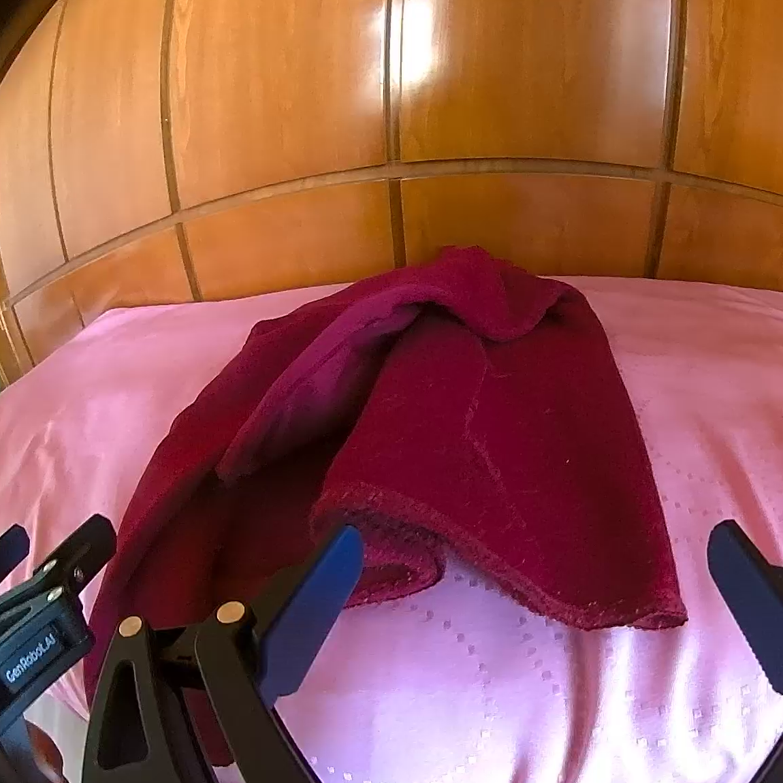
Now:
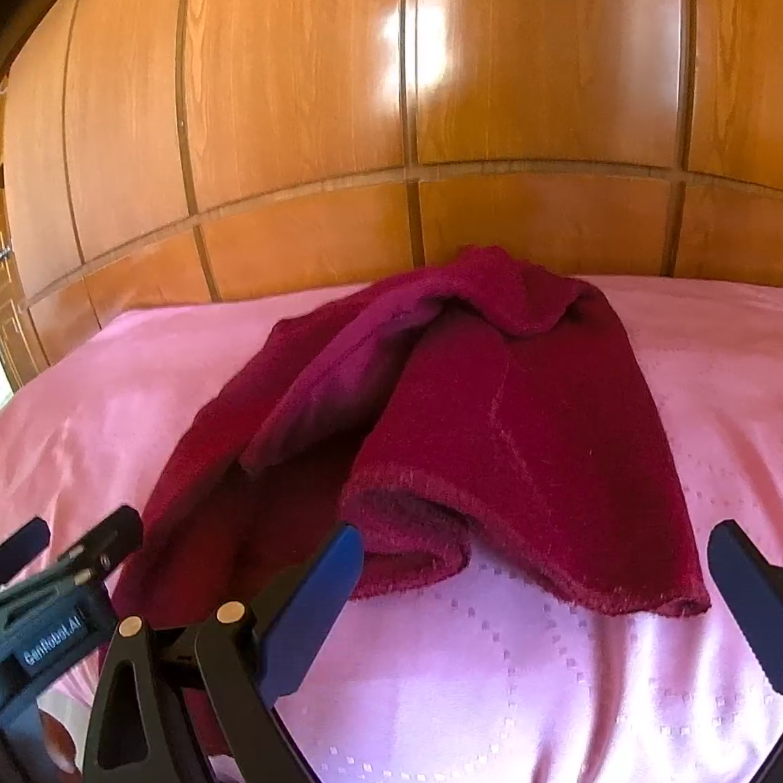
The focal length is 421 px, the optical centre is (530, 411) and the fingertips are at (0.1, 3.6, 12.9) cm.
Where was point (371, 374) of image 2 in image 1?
[345, 381]
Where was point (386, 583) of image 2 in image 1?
[361, 594]
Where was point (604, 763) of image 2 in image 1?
[582, 773]
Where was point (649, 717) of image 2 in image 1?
[625, 729]
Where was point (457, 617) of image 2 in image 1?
[433, 629]
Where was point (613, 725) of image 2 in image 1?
[589, 737]
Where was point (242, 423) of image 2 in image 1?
[218, 432]
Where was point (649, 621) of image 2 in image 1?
[625, 634]
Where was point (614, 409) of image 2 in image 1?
[590, 417]
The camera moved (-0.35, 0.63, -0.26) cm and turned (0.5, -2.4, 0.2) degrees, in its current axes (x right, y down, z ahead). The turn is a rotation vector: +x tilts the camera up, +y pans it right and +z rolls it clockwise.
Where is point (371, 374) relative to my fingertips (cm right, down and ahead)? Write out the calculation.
In image 1: (345, 381)
Lens distortion: small
Without the rotation = (345, 381) rotated by (-0.5, 2.4, -0.2) degrees = (366, 386)
Disparity in y = 386 - 374 = 12 px
Pixels from centre = 386 - 411 = -25 px
Depth = (focal length * move down - pixels from centre * move ahead) / disparity = (421 * 0.63 - (-25) * (-0.26)) / 12 = (265.23 - 6.5) / 12 = 258.73 / 12 = 21.6 cm
Right of the camera: about -8.6 cm
Down from the camera: about -2.0 cm
From the fingertips = (right, down, depth) - fingertips = (-8.6, -2.0, 21.6) - (0.1, 3.6, 12.9) = (-8.7, -5.6, 8.7) cm
Between the fingers? no
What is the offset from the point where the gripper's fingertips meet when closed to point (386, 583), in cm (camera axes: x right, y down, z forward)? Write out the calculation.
In image 1: (361, 594)
Lens distortion: too large to triangulate
Estimated depth: about 15.4 cm
Right of the camera: about -5.9 cm
Down from the camera: about 7.0 cm
From the fingertips = (right, down, depth) - fingertips = (-5.9, 7.0, 15.4) - (0.1, 3.6, 12.9) = (-6.0, 3.4, 2.5) cm
Between the fingers? no
